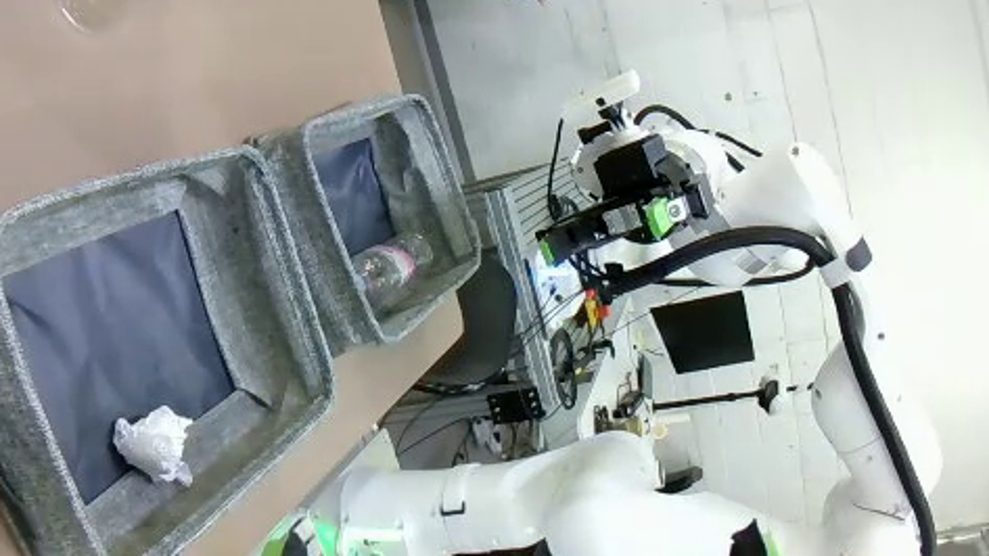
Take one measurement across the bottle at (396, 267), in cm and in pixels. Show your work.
Physical size: about 5.6 cm
Edges: (384, 243), (407, 290)
Size in the image = sqrt((407 - 384)^2 + (290 - 243)^2) = 52 px
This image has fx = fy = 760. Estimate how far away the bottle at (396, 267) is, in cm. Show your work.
Distance from the camera = focal length * physical size / size in the image = 760 * 5.6 / 52 = 81.8 cm
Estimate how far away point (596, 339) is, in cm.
247.0
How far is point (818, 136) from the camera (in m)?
3.069
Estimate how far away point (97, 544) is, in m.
0.365
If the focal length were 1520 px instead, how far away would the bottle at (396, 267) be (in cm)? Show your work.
Distance from the camera = focal length * physical size / size in the image = 1520 * 5.6 / 52 = 163.7 cm
